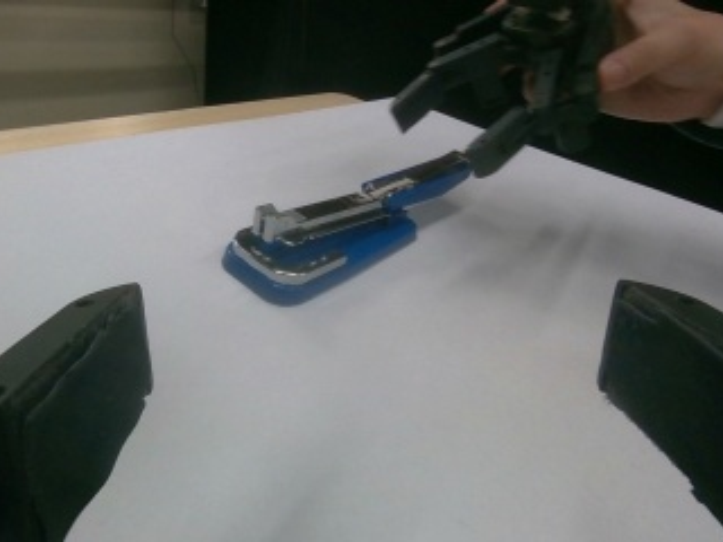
What's the distance to the stapler at [333, 231] from the camera position?
Answer: Around 28.1 centimeters
What depth does the camera see the spot at pixel [604, 506] at?
Answer: Around 19.6 centimeters
ok so the spot at pixel [378, 46] and the spot at pixel [285, 443], which one is further away from the camera in this shot
Answer: The spot at pixel [378, 46]
the depth at the spot at pixel [152, 430]?
Answer: Around 17.6 centimeters
The spot at pixel [385, 407] is how far from the camera?
Answer: Around 21.2 centimeters
